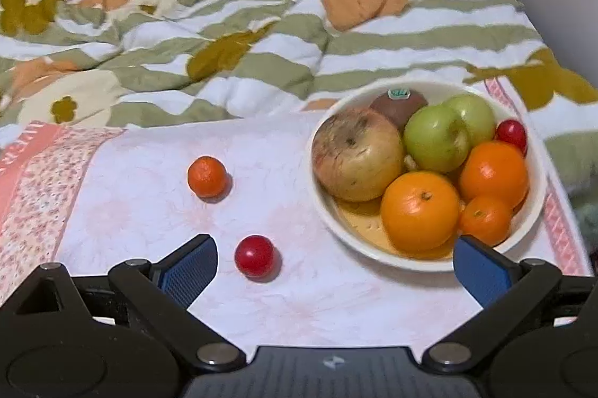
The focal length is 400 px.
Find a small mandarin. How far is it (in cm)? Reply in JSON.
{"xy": [207, 177], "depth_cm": 32.9}
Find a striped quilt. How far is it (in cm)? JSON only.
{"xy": [274, 32], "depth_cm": 77.2}
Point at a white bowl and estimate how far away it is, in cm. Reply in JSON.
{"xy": [536, 201], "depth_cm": 27.3}
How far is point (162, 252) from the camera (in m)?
0.307
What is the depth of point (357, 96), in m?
0.366
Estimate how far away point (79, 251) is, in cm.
30.9
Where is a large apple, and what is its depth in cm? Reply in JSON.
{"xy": [358, 154], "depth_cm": 28.2}
